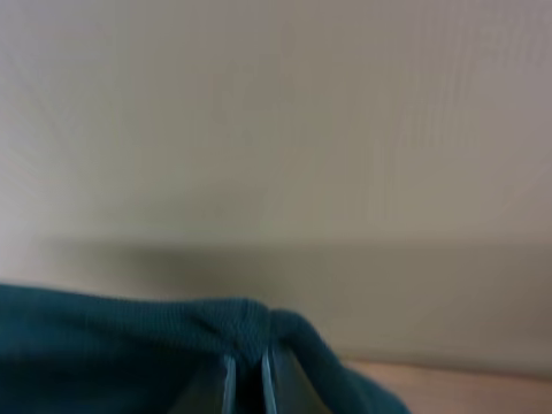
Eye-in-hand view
From the camera, how far is the spot at pixel column 120, row 108?
=> 32.6 cm
the depth at the spot at pixel column 469, row 150?
=> 30.6 cm
Camera-to-spot at pixel column 71, row 47 range?
=> 29.0 cm
Find how much deeper the spot at pixel column 238, row 252 is than the spot at pixel column 378, row 122 in this image.
=> 15.7 cm
Which has the larger depth value, the spot at pixel column 474, row 377 or the spot at pixel column 138, row 205?
=> The spot at pixel column 474, row 377
How far do you reckon the spot at pixel column 469, row 150 is from the spot at pixel column 71, row 47?
=> 33.1 cm
